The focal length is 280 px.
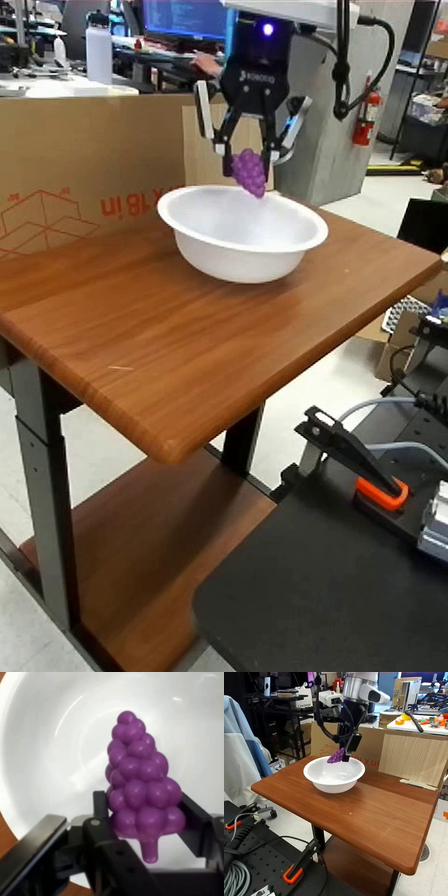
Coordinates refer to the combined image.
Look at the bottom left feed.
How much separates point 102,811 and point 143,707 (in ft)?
0.494

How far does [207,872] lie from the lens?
0.322 ft

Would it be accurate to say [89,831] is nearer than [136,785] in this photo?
Yes

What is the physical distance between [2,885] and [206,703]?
0.677 feet

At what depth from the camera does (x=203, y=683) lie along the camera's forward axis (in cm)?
22.0

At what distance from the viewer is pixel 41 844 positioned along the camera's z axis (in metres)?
0.106

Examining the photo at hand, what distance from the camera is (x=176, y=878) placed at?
9.4 centimetres

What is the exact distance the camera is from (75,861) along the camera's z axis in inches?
4.65

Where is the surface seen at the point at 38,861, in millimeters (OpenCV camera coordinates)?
(-26, 28, 98)

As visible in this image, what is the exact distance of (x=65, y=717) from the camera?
0.840 ft

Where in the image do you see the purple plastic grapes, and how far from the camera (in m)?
(142, 773), 0.140 m

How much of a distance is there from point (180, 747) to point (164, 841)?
3.45 inches

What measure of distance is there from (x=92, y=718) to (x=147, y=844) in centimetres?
15.1

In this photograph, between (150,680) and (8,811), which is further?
(150,680)

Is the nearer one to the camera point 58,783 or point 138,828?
point 138,828

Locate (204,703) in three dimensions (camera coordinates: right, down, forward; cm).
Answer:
(7.6, -6.6, 23.1)

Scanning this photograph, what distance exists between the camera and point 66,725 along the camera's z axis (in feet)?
0.844

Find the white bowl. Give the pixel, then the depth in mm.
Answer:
(34, 739), 238 mm

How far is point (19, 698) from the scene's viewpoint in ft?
0.673
